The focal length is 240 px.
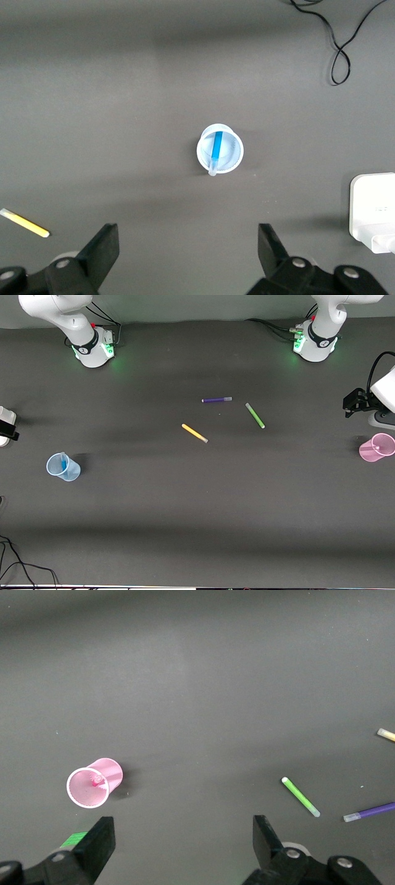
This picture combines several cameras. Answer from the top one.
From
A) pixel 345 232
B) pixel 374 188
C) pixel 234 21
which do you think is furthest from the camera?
pixel 345 232

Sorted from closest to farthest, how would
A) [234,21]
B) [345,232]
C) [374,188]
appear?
[234,21], [374,188], [345,232]

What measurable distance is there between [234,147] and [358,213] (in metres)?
0.342

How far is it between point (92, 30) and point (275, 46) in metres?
0.403

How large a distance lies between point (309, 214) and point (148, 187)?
0.405 meters

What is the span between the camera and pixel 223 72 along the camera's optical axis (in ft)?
1.743

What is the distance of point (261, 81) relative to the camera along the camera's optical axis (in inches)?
20.95

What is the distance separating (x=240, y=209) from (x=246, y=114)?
23.4 cm

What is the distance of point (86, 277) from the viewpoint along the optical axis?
0.092 metres

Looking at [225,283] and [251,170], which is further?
[225,283]

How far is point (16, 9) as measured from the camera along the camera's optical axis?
0.521 metres

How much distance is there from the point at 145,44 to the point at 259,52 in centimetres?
25.1

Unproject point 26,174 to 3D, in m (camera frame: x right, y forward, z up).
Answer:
(-0.432, 0.592, -0.066)

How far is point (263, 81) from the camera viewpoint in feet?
1.747

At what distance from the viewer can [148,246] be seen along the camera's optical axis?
24.30 inches

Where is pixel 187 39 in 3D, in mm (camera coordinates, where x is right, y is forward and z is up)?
(-26, 521, 239)

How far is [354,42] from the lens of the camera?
51.2cm

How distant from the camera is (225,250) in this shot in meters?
0.613

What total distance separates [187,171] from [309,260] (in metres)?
0.394

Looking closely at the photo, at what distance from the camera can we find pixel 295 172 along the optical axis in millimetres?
569

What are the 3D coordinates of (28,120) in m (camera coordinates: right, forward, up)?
(-0.408, 0.566, 0.067)

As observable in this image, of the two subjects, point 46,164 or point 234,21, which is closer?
point 234,21

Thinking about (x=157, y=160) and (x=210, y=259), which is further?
(x=210, y=259)
